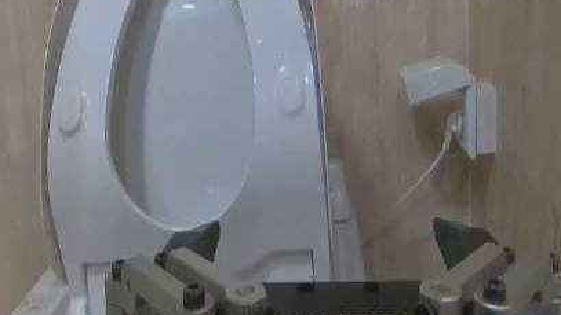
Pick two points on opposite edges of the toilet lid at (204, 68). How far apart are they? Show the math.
Physical size ≈ 37.1 cm
Edge pixels: (44, 78), (317, 62)
Apparent size = sqrt((317 - 44)^2 + (78 - 62)^2) = 273 px
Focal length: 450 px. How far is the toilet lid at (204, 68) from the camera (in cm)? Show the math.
Distance = focal length * physical size / apparent size = 450 * 37.1 / 273 = 61.2 cm
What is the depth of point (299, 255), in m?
0.593
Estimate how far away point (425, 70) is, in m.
0.816
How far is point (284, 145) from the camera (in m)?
0.564
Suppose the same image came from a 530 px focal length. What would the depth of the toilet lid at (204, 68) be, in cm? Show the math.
Distance = focal length * physical size / apparent size = 530 * 37.1 / 273 = 72.0 cm
